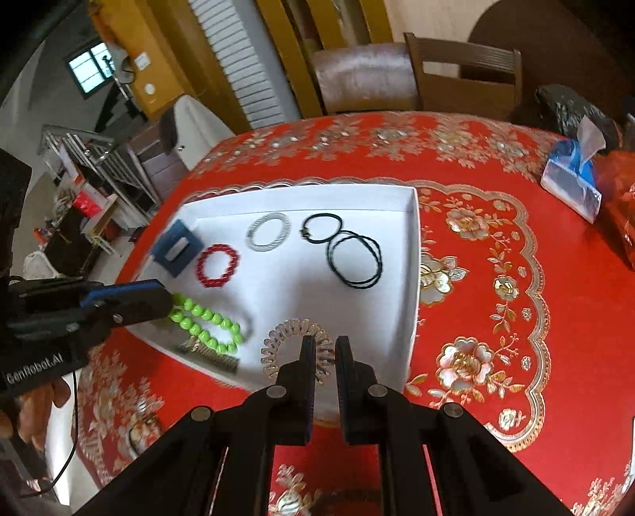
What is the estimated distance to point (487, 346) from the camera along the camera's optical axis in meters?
0.160

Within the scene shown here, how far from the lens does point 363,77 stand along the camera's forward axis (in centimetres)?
61.8

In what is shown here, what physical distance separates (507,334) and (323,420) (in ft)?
0.549

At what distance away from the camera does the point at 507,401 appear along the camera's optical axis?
132 millimetres

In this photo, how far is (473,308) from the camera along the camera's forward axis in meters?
0.179

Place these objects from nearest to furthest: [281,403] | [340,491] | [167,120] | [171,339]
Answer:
[281,403] → [340,491] → [171,339] → [167,120]

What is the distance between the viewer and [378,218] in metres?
0.252

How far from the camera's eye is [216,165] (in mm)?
459

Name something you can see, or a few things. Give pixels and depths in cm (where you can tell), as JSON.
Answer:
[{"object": "white tray", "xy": [413, 253]}, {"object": "metal clasp", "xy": [305, 233], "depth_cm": 26.2}, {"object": "red-clothed worktop", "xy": [496, 277], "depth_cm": 18.5}, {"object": "silver-white twisted bangle", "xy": [269, 230]}, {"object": "thin black double-loop cord", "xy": [355, 259]}, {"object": "clear spiral coil band", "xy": [296, 349]}]

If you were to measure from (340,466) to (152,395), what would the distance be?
0.731 feet

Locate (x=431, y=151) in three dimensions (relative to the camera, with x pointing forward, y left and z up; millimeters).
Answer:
(300, -167, 195)

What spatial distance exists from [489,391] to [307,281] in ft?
0.624

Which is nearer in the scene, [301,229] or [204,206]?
[301,229]

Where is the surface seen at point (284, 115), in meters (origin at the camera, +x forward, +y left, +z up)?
(0.906, 0.160, 0.743)

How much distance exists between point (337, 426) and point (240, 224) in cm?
26.8

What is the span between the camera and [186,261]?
0.298 meters

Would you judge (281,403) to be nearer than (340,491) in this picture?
Yes

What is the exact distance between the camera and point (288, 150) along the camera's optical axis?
1.298ft
